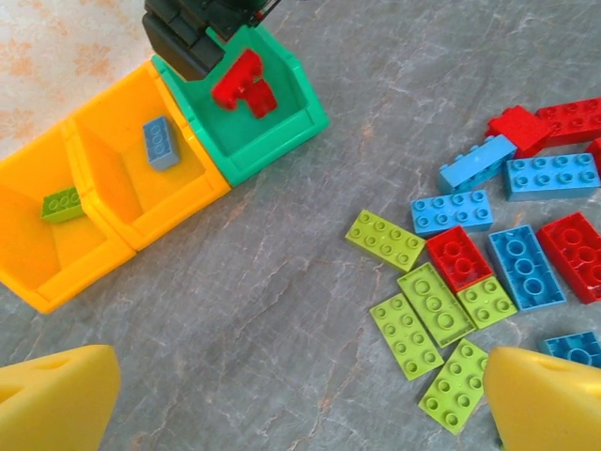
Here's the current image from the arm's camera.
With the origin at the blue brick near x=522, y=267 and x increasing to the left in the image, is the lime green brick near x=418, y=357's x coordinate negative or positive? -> positive
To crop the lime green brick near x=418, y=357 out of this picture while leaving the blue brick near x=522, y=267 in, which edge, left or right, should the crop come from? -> left
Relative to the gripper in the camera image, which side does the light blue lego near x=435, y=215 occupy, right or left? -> right
